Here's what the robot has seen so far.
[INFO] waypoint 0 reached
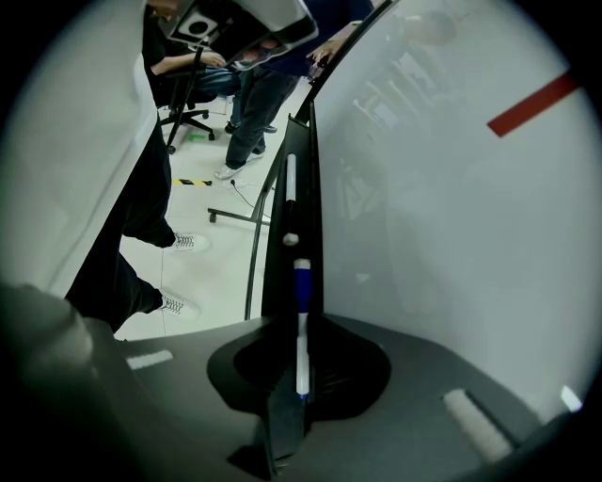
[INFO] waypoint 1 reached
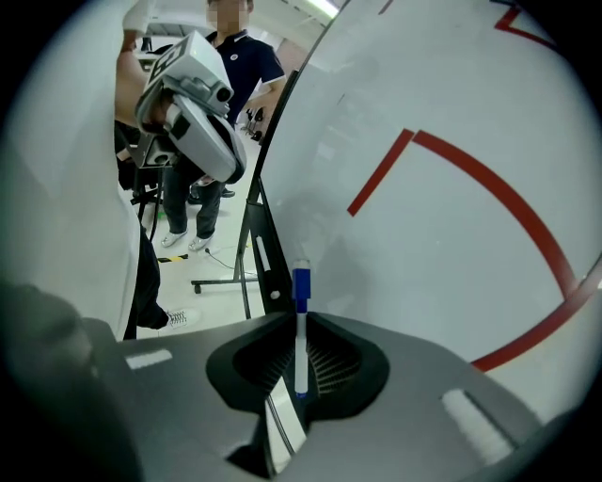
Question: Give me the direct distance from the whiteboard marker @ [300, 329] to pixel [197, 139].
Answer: Roughly 181mm in a straight line.

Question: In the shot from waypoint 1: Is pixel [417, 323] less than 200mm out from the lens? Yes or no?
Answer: Yes

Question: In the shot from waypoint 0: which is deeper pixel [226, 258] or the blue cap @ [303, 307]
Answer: Pixel [226, 258] is the farther one.

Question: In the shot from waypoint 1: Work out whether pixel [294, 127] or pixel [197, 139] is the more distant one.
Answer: I'd go with pixel [294, 127].

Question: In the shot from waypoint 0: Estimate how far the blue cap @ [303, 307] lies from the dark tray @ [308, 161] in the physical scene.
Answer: 168mm or so.

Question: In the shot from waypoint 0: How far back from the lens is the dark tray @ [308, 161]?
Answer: The dark tray @ [308, 161] sits about 169mm away.

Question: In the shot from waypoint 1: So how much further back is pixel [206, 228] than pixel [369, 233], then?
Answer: Depth difference is 829mm.

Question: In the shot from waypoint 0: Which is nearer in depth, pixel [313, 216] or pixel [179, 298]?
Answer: The closer one is pixel [313, 216].

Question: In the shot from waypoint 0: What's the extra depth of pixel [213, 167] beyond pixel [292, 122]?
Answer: The gap is 725mm.

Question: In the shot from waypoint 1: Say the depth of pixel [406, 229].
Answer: Its depth is about 78mm.

